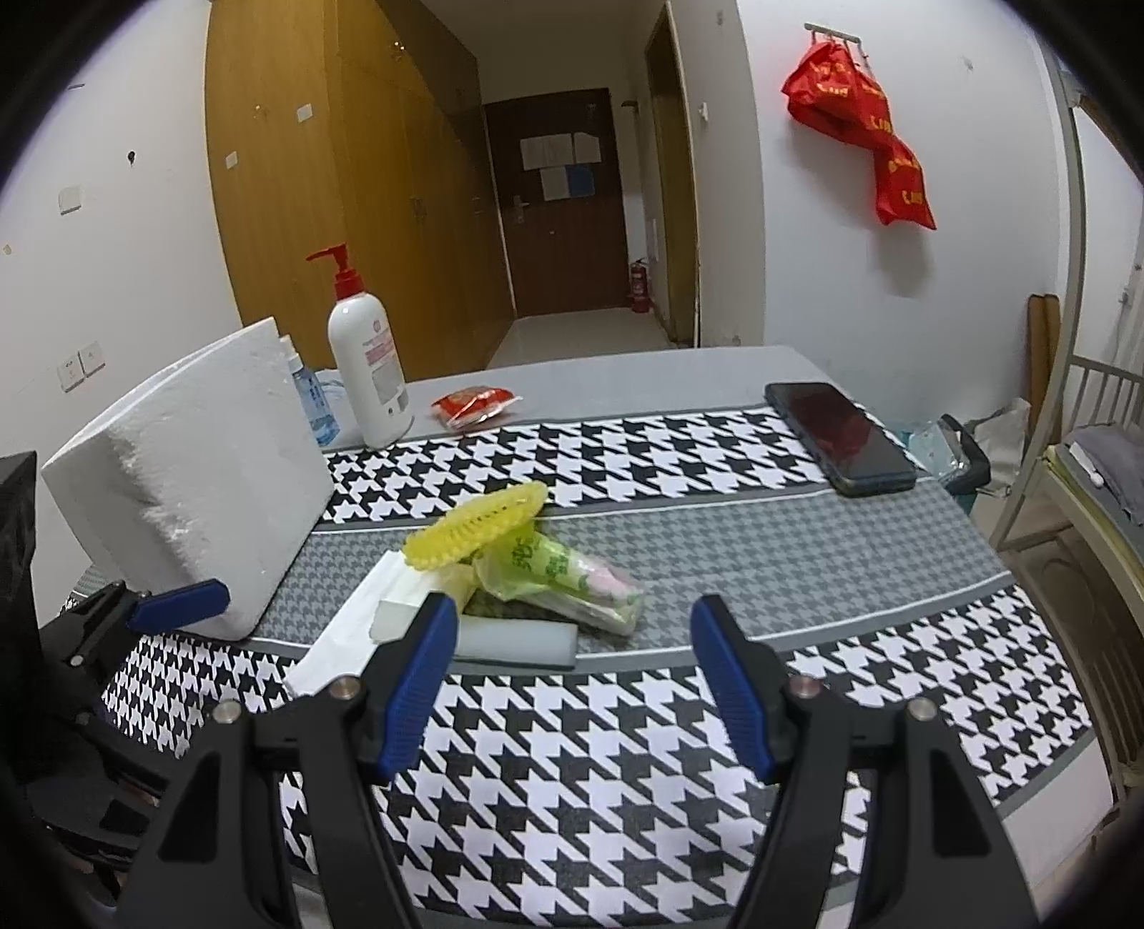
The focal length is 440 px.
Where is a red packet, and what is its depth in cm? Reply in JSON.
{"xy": [472, 404], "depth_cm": 38.5}
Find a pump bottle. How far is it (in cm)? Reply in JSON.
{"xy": [368, 365], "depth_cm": 35.1}
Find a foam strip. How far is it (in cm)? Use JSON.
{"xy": [518, 644], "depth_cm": 19.3}
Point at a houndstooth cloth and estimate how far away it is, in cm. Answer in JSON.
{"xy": [643, 758], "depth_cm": 15.1}
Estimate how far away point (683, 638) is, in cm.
19.7
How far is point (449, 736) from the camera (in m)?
0.166
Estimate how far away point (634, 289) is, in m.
3.364
